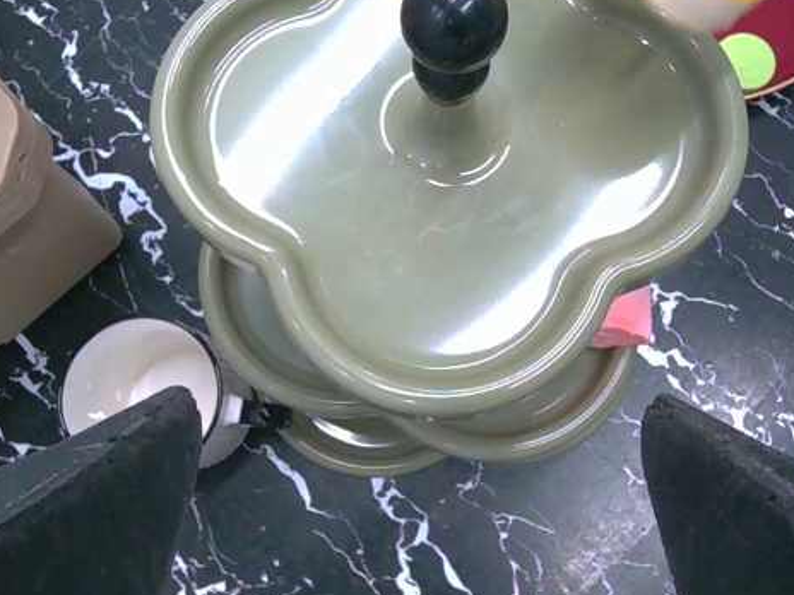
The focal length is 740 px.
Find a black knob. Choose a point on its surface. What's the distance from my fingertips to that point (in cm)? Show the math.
Where the fingertips would meet: pixel (417, 399), depth ≈ 14.9 cm
Black knob: pixel (456, 9), depth ≈ 19.1 cm
Forward = object depth − fingertip depth = 19.1 − 14.9 = 4.2 cm
Right of the fingertips ≈ 0.9 cm
Down from the fingertips ≈ -9.6 cm
Total distance = √(forward² + right² + down²) = √(4.2² + 0.9² + (-9.6)²) = 10.5 cm
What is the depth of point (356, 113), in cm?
26.3
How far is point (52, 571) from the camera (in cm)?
9.2
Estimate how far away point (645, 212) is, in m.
0.253
